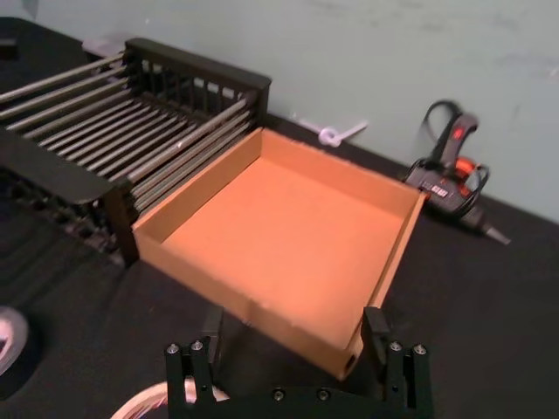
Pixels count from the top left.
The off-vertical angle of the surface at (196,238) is 89°.
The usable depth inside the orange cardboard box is 3.7 centimeters.
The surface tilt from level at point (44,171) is 2°.
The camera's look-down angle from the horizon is 43°.
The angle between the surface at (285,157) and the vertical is 3°.
